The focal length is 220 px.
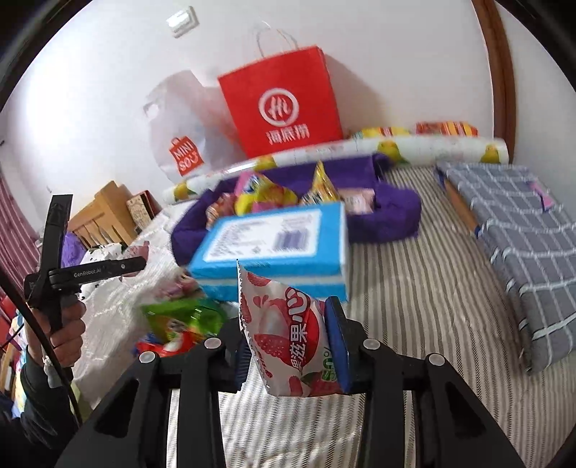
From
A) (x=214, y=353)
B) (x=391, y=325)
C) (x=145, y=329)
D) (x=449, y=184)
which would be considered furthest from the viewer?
(x=449, y=184)

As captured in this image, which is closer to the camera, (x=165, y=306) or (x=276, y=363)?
(x=276, y=363)

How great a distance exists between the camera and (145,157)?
667mm

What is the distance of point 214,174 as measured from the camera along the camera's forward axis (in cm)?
47.8

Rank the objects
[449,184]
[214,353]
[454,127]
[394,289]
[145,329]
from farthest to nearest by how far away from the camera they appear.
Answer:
[454,127], [449,184], [145,329], [394,289], [214,353]

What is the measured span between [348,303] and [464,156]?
39.0 cm

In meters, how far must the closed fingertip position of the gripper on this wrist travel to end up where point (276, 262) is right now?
0.06

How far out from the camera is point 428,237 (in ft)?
0.76

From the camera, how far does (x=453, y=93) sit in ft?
1.15

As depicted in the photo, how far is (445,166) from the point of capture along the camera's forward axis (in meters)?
0.28

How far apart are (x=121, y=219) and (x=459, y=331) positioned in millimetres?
1158

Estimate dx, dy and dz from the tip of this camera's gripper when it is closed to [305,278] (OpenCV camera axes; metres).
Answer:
(0.009, -0.009, 0.055)

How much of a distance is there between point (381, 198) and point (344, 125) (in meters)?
0.35

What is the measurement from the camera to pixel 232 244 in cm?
21.6

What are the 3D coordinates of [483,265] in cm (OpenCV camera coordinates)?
(20.7, 2.2, 17.5)

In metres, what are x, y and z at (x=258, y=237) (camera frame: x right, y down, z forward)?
(-0.033, -0.008, 0.212)

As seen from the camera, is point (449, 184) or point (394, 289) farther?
point (449, 184)

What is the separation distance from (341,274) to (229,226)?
0.14m

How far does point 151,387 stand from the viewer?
4.8 centimetres

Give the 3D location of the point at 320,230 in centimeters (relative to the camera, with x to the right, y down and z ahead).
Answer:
(2.5, -1.3, 19.6)

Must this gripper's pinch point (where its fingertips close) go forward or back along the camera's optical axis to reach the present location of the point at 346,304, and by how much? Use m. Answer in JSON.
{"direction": "forward", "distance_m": 0.067}

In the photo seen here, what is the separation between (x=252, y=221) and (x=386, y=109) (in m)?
0.47

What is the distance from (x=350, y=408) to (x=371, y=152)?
39.5 cm

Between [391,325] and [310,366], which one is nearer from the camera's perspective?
[310,366]

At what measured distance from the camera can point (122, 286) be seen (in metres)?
0.32

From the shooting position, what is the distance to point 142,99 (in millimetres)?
496

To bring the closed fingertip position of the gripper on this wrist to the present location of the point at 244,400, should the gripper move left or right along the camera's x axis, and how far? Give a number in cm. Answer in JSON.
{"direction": "left", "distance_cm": 4.0}
